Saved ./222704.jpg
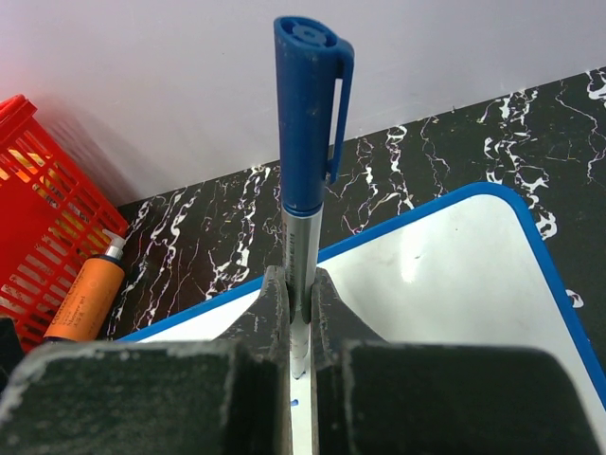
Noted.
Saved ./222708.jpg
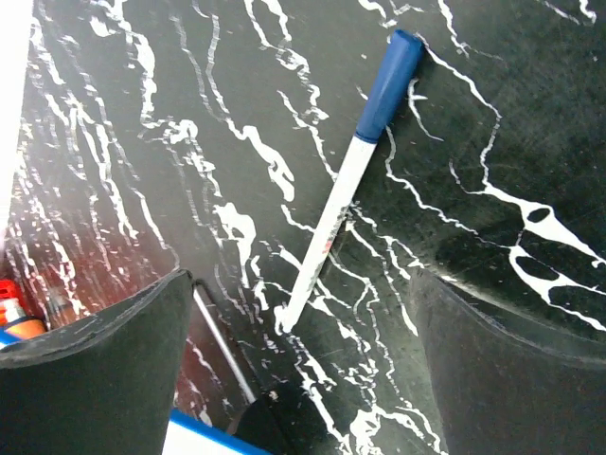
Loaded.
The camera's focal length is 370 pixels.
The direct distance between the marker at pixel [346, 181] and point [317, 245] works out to 0.040 m.
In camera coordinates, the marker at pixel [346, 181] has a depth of 0.174 m.
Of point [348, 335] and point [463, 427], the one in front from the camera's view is point [463, 427].
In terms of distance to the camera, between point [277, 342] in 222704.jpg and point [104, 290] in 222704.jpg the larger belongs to point [104, 290] in 222704.jpg.
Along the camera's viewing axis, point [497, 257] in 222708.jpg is 0.145 m out.
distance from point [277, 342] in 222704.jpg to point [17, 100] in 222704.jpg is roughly 0.559 m
